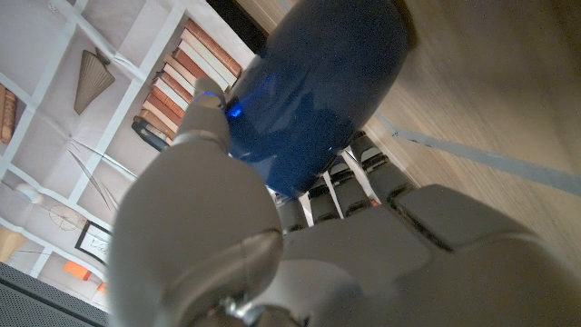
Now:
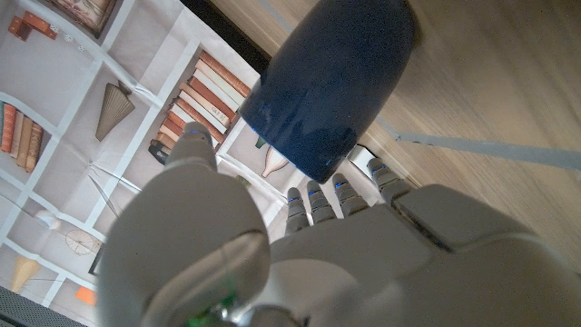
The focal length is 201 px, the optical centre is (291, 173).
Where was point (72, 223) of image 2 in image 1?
[55, 199]
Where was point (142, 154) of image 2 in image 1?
[126, 131]
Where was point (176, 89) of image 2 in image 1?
[160, 61]
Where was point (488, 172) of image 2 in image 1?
[490, 184]
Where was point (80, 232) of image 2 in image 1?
[64, 208]
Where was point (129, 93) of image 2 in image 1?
[107, 62]
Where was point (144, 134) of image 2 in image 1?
[127, 110]
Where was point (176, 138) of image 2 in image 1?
[162, 115]
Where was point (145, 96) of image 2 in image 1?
[126, 68]
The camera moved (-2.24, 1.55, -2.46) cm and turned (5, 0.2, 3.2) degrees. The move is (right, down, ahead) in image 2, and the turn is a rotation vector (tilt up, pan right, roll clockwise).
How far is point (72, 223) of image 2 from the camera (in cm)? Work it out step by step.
In image 1: (55, 199)
Lens distortion: small
With the camera's turn undone = (55, 199) rotated by (-5, -0.2, -3.2) degrees = (51, 231)
Disparity in x = 51 - 72 = -21 px
Pixels from centre = 51 - 291 = -240 px
Depth = (focal length × move right - pixels from centre × move ahead) / disparity = (201 × (-2.24) - (-240) × (-2.46)) / (-21) = (-450.24 - 590.4) / (-21) = -1040.64 / (-21) = 49.6 cm
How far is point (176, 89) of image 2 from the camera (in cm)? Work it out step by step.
In image 1: (160, 61)
Lens distortion: small, but non-square pixels can throw off triangulation
Depth ≈ 44.6 cm
